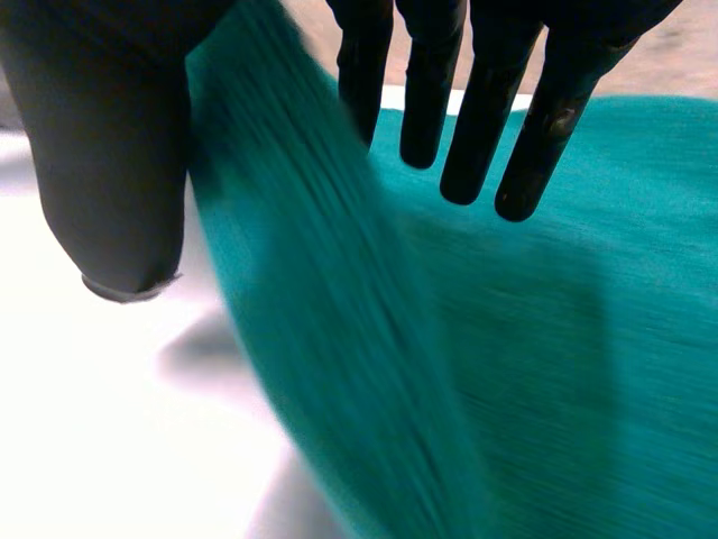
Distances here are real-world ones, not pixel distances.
The distance from point (689, 64) to point (623, 74) is 6.8 cm.
Looking through the camera, point (623, 74) is about 56.1 cm away.
The camera sees point (689, 64) at a depth of 52.8 cm.
